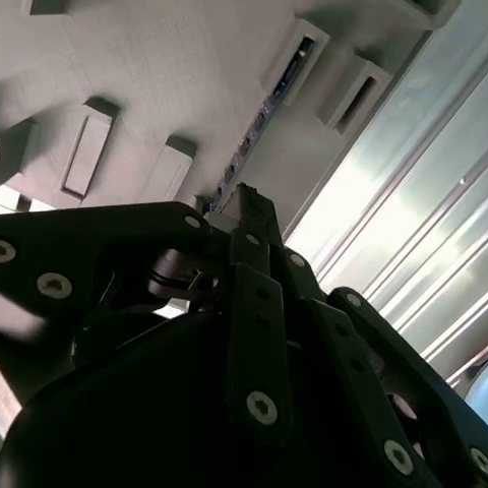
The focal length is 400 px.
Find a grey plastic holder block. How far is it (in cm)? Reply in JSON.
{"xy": [101, 112], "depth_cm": 21.0}
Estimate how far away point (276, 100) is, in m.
0.195
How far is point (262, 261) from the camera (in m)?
0.115
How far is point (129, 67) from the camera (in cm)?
20.9
